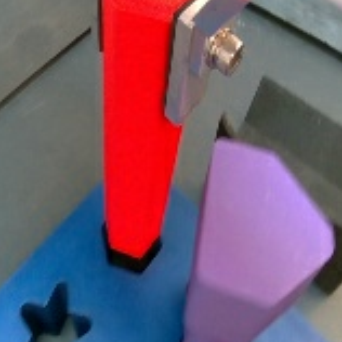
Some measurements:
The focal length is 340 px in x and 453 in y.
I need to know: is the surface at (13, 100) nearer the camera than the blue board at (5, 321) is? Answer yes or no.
no
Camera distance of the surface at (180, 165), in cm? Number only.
33.8
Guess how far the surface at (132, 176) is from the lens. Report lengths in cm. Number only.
18.1
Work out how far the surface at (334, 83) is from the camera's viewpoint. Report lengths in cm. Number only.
41.4
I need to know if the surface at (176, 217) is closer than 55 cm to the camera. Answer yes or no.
yes
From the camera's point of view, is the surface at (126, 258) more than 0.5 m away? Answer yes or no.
no
